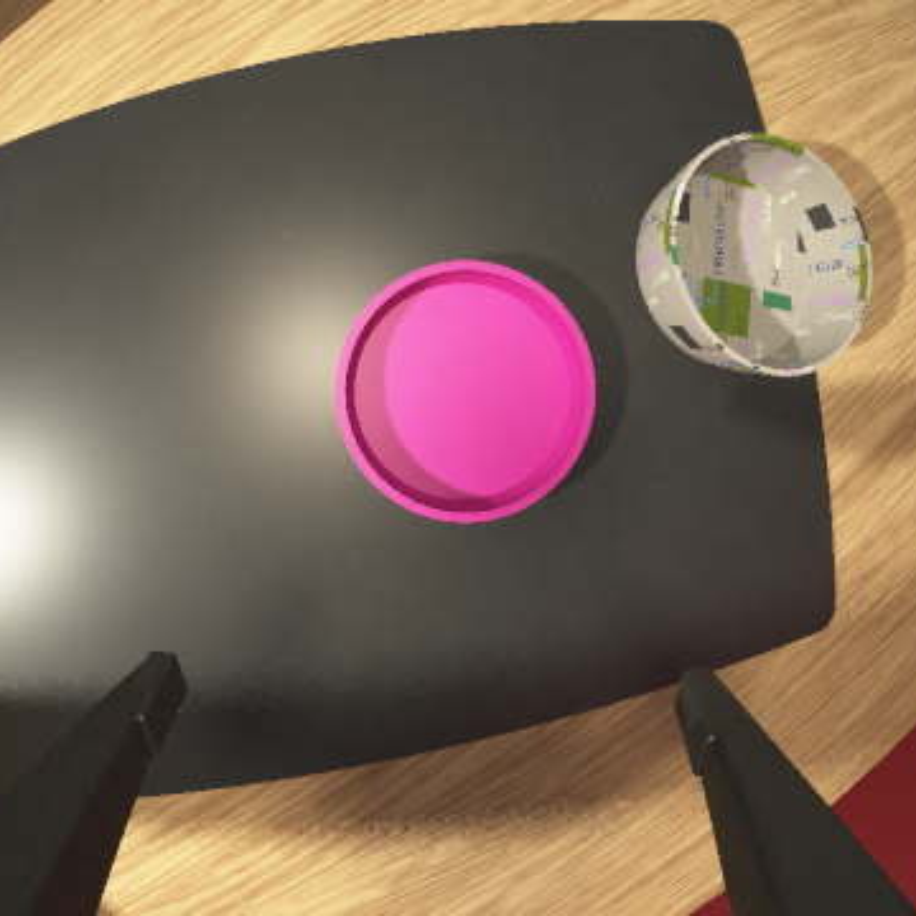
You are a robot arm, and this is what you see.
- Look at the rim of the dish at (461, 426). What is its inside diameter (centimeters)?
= 10.9
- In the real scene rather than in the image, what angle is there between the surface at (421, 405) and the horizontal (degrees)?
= 0
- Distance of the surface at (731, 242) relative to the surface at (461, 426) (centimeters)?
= 17.1
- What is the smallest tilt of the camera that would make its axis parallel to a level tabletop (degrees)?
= 81
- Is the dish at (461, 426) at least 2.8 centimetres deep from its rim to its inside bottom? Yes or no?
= no
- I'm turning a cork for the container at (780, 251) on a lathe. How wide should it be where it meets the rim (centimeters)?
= 11.0
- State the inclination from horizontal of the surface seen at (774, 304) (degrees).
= 0
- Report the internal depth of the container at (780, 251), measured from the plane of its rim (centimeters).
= 4.6
